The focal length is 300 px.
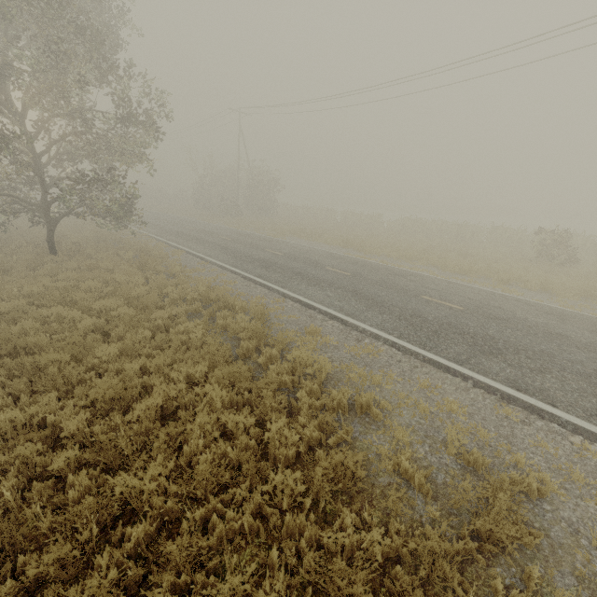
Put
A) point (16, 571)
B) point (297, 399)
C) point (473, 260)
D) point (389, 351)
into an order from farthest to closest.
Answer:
point (473, 260) > point (389, 351) > point (297, 399) > point (16, 571)

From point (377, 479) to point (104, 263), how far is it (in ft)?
46.4

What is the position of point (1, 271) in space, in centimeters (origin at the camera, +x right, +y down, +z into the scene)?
(-1256, -112, 1262)

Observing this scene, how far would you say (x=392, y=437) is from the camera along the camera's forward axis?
16.9ft

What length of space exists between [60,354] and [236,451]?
491 centimetres

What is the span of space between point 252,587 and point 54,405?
183 inches

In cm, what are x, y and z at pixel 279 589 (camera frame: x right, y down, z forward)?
(-19, 290, 298)

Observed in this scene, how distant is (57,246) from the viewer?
16281 millimetres

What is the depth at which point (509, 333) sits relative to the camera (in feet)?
27.9

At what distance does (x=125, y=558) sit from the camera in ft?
10.4

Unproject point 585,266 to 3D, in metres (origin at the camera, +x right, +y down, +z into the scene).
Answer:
(16.49, -1.85, 17.16)

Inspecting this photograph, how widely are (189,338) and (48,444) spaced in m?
3.90

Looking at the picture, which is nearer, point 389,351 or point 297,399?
point 297,399

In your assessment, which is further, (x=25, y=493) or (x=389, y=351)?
(x=389, y=351)

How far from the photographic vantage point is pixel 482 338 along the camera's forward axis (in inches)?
324

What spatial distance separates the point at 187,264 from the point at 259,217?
2230 cm

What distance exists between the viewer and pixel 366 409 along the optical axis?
18.7 feet

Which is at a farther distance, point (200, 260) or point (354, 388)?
point (200, 260)

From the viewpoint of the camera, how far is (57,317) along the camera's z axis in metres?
8.74

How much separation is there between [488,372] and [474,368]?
0.92 feet

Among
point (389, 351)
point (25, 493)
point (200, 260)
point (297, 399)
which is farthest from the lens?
point (200, 260)

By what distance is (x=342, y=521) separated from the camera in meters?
3.91
